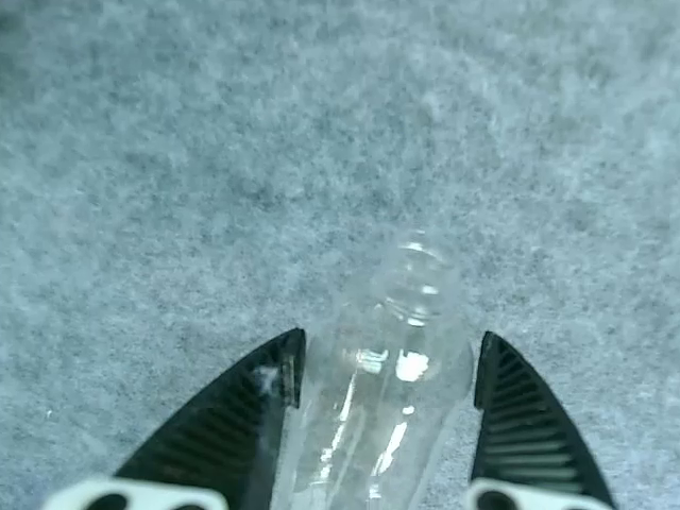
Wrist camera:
What's the distance from my viewpoint to the spot at pixel column 531, row 137 in centimetres? Round it. Tell me briefly.
Answer:
Looks like 11cm.
Estimate how far from the lens the spot at pixel column 479, row 338 is. Report lengths in centimetres. Round it. Tell me briefly.
Answer:
Looks like 14cm.
In this picture, how far from the camera is the spot at pixel column 559, row 371 in centimetres? Round it. Tell me briefly.
Answer:
Roughly 14cm.
What's the range from the camera to the spot at pixel column 181, row 38 in centimetres? Round it. Tell me briefly.
Answer:
Roughly 11cm from the viewpoint.
What's the z-distance of the spot at pixel column 495, row 120 from the camera in centimetres? Round it. Tell me briefly.
Answer:
Looks like 11cm.
